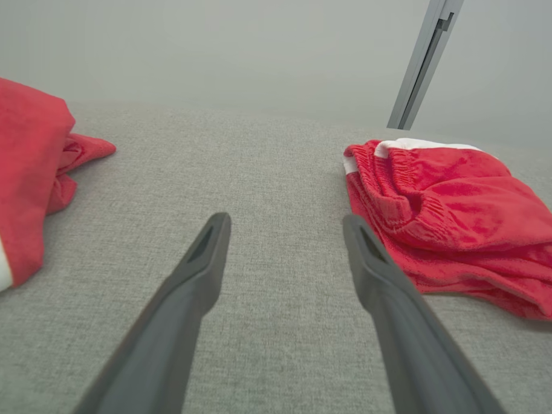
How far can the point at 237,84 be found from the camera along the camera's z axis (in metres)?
0.668

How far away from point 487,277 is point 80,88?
33.34 inches

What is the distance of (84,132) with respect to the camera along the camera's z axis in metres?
0.305

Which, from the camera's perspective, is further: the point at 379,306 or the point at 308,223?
the point at 308,223

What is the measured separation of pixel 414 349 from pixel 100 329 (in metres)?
0.156

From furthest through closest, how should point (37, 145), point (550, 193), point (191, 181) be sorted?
point (550, 193), point (191, 181), point (37, 145)

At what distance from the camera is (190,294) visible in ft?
0.241

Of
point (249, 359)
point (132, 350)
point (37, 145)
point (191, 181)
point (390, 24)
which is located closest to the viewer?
point (132, 350)

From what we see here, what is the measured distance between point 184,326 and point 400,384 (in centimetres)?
4.8

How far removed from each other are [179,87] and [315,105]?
1.021 ft

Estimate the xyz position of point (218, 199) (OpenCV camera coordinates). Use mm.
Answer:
(-44, -5, 234)

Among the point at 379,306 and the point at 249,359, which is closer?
the point at 379,306

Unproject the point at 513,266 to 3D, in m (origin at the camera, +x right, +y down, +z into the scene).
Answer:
(0.141, 0.035, 0.165)

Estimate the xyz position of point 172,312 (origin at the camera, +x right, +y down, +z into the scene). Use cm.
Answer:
(-2.3, 2.4, 6.8)

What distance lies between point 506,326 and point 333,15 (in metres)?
0.606

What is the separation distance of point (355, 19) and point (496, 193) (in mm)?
524

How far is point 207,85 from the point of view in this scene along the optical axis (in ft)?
2.208

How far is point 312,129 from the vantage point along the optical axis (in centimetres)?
35.3

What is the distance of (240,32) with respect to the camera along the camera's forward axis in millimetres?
601

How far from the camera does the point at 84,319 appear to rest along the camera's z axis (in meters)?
0.159

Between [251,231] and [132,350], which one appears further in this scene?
[251,231]

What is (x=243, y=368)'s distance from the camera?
0.480ft

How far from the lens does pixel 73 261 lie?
0.606 feet
